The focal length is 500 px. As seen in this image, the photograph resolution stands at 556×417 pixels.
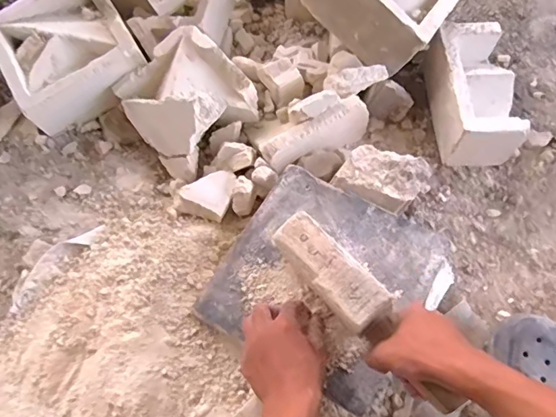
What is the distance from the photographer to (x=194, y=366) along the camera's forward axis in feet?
1.966

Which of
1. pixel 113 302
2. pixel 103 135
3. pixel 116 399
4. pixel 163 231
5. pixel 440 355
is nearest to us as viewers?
pixel 440 355

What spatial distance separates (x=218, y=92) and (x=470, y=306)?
0.469 metres

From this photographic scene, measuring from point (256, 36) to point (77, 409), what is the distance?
26.18 inches

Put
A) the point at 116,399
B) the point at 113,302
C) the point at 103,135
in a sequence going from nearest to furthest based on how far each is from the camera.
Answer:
the point at 116,399
the point at 113,302
the point at 103,135

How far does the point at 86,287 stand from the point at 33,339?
0.089 metres

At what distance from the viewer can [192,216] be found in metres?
0.707

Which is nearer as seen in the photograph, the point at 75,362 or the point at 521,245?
the point at 75,362

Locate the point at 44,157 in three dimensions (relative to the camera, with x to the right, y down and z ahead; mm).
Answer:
(-373, -82, 796)

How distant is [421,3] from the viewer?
759 millimetres

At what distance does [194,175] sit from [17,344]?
0.326 meters

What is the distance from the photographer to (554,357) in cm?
58.0

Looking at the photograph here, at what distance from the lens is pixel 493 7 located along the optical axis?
881 millimetres

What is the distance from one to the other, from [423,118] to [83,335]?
607 mm

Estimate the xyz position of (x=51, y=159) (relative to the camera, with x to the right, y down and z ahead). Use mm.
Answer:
(-362, -79, 797)

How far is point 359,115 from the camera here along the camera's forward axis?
0.747m

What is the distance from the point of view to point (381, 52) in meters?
0.755

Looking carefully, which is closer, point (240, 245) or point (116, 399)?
point (116, 399)

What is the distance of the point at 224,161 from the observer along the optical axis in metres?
0.741

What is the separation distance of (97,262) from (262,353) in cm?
28.3

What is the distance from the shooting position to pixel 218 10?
818mm

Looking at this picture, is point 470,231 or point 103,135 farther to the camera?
point 103,135

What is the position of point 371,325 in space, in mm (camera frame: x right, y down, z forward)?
(98, 124, 527)
